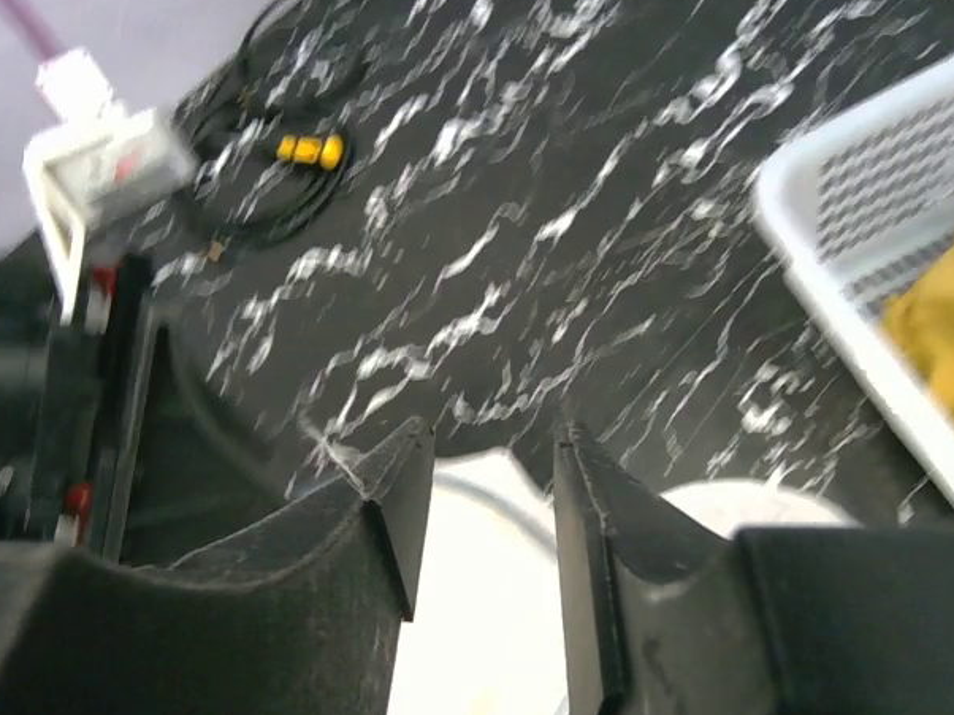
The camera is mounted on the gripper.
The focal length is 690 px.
I want to know the distance between the gripper fingertips and the basket seen at 862,186.
32.2 cm.

